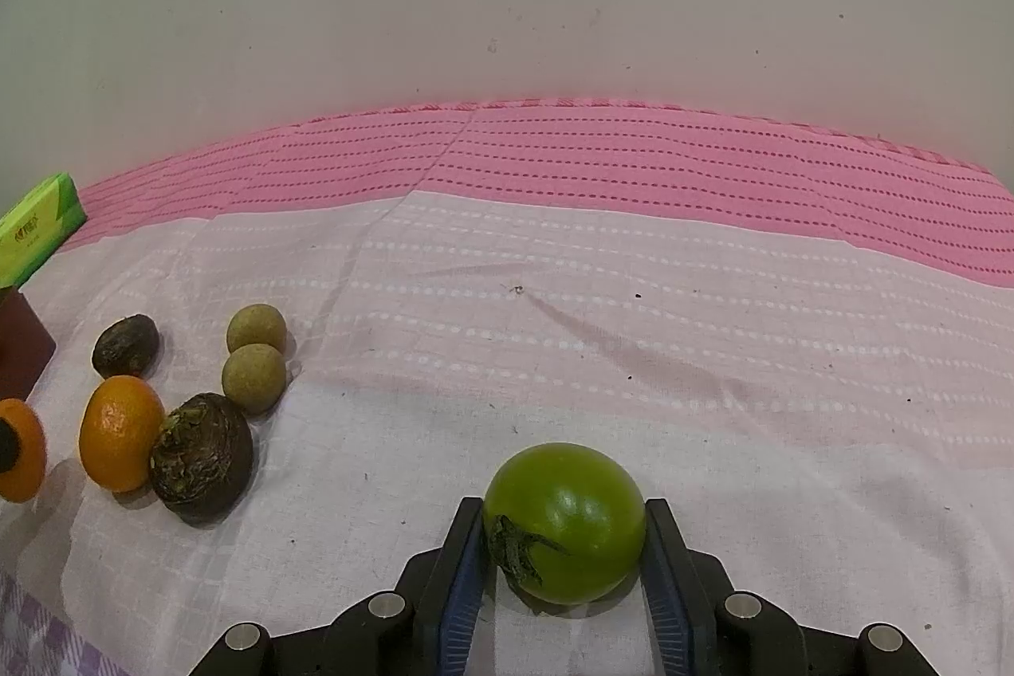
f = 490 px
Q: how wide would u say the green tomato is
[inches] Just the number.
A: 1.4
